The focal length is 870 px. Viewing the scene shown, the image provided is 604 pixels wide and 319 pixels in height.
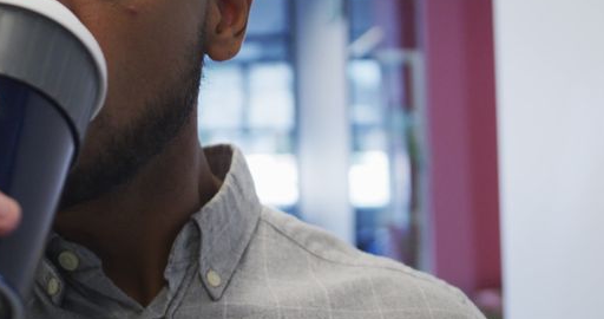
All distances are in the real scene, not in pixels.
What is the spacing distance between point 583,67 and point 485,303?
9.07 feet

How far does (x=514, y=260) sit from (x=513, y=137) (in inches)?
12.0

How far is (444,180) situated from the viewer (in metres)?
4.55

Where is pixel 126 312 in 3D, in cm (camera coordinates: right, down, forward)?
(-17, 15, 85)

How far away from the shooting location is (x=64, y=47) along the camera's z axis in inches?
19.7

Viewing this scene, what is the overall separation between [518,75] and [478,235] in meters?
2.60

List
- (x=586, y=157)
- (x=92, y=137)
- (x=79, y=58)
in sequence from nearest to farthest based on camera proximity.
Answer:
(x=79, y=58) < (x=92, y=137) < (x=586, y=157)

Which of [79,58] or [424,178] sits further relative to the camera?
[424,178]

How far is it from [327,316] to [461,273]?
3.74 metres

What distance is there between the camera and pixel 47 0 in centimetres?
50

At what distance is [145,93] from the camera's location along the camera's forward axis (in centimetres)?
78

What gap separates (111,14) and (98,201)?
204 mm

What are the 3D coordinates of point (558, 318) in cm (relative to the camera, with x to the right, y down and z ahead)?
(55, 34, 198)

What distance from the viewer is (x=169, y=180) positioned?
3.05 ft

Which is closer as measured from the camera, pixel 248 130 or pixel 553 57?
pixel 553 57

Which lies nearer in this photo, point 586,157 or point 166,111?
point 166,111

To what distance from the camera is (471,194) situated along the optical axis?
450 centimetres

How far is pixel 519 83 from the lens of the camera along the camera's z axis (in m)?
2.10

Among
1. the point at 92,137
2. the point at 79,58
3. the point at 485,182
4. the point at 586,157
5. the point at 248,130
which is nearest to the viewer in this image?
the point at 79,58

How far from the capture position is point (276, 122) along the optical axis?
931 centimetres

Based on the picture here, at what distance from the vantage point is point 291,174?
919cm

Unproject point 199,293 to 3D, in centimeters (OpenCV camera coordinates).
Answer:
(-10, 14, 88)

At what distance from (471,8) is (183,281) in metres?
4.00
